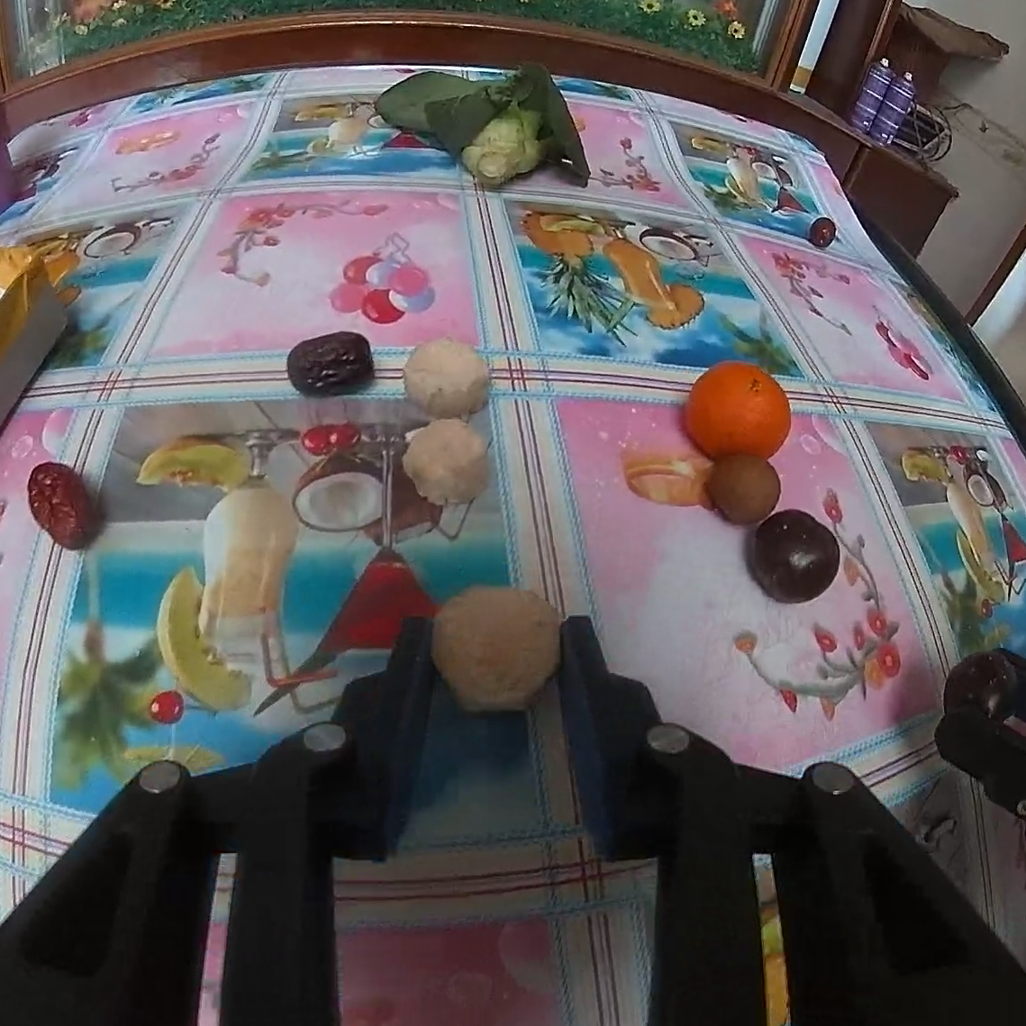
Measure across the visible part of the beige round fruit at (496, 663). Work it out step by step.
Physical size ≈ 2.8 cm
Opposite edges: (496, 586), (496, 712)
Size in pixels = 712 - 586 = 126 px
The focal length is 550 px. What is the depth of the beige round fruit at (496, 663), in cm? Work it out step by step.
Distance from the camera = focal length × physical size / size in pixels = 550 × 2.8 / 126 = 12.2 cm
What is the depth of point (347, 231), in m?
0.224
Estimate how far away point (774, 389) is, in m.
0.159
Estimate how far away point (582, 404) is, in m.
0.181
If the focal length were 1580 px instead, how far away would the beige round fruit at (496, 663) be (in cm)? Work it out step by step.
Distance from the camera = focal length × physical size / size in pixels = 1580 × 2.8 / 126 = 35.1 cm
